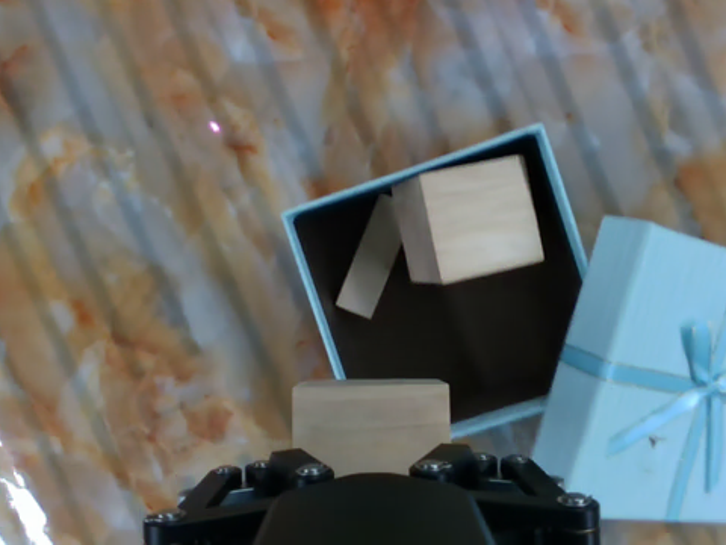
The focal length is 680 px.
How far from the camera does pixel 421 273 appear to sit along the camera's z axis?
38.8 centimetres

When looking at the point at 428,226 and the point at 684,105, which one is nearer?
the point at 428,226

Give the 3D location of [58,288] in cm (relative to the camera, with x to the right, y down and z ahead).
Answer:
(-19.8, 1.0, 45.0)

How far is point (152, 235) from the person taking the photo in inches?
17.44

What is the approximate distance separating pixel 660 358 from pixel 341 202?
19.2 cm

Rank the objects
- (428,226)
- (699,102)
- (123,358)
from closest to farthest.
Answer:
(428,226)
(699,102)
(123,358)

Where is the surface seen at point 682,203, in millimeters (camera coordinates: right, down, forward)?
(195, -42, 416)

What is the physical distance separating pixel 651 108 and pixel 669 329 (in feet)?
0.49

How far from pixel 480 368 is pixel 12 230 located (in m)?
0.31

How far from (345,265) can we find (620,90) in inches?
7.80

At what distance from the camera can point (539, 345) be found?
0.42 meters

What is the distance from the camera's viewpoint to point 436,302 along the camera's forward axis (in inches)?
16.77

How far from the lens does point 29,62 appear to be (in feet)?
1.45

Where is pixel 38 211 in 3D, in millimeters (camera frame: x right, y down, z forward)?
(-209, -39, 448)

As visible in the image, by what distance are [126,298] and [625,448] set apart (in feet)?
1.03

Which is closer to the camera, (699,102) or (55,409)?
(699,102)

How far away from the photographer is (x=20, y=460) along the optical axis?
0.46m

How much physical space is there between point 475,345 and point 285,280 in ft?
0.42

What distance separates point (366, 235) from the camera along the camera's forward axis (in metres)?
0.42

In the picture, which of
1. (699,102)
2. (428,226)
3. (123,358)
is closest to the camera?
(428,226)

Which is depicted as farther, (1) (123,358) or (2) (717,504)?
(1) (123,358)

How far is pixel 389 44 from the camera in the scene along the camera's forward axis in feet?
1.39

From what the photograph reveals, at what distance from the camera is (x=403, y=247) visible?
42.0 cm
